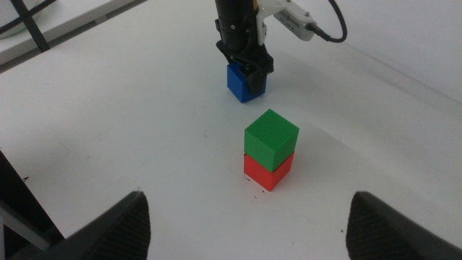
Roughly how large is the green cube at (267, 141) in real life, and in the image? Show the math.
Physical size ≈ 6.7 cm
Opposite edges: (254, 159), (285, 119)
Size in the image = √((285 − 254)² + (159 − 119)²) = 51 px
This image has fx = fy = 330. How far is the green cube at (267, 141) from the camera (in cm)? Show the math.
Depth = focal length × physical size ÷ size in the image = 330 × 6.7 ÷ 51 = 43.4 cm
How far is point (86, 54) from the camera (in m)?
0.654
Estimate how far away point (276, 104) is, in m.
0.583
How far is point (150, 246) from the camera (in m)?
0.423
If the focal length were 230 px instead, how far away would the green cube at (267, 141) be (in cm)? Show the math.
Depth = focal length × physical size ÷ size in the image = 230 × 6.7 ÷ 51 = 30.2 cm
